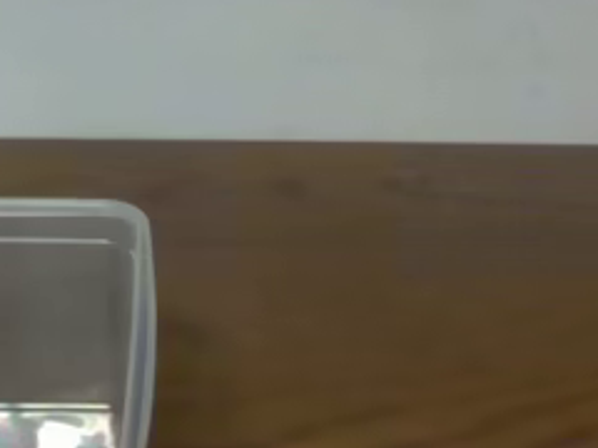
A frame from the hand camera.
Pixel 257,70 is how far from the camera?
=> 59.8 cm
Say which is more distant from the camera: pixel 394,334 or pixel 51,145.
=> Pixel 51,145
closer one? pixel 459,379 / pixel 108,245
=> Pixel 108,245
